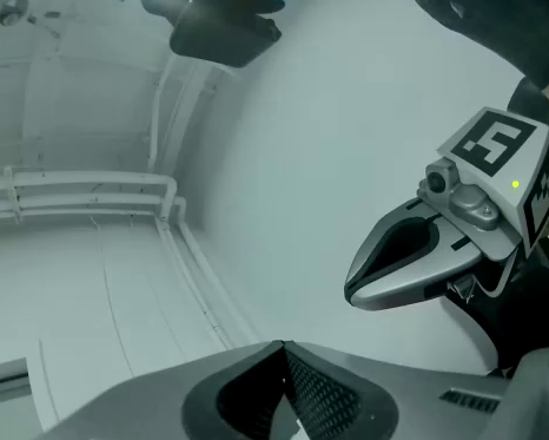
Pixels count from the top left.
* **viewer distance to point (315,119):** 1.17 m
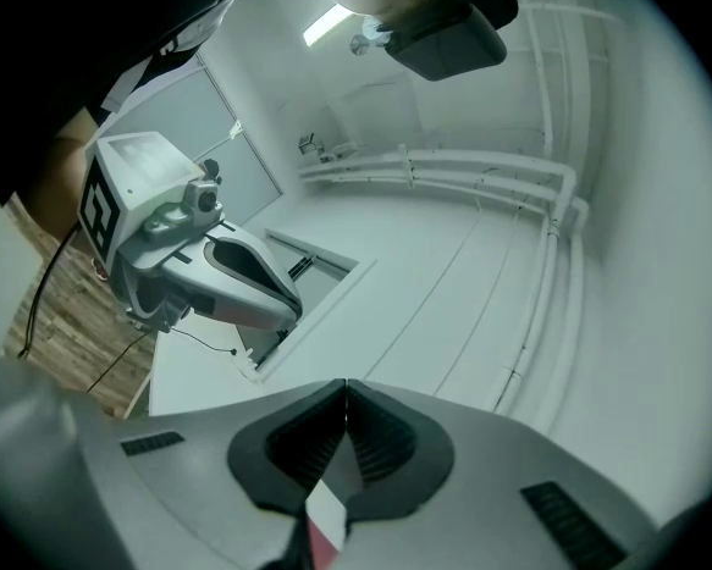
* **viewer distance to point (265,206):** 2.54 m
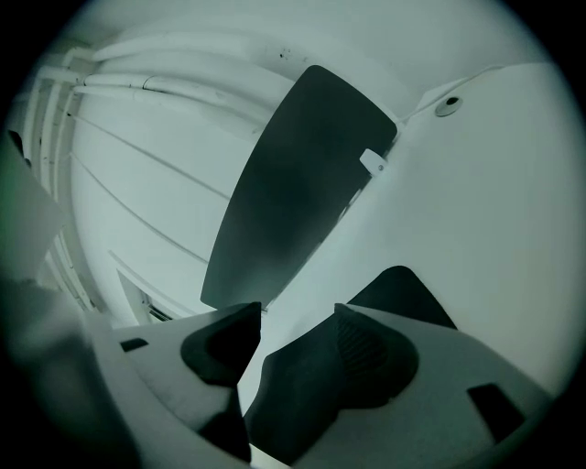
* **viewer distance to point (270,336):** 0.36 m
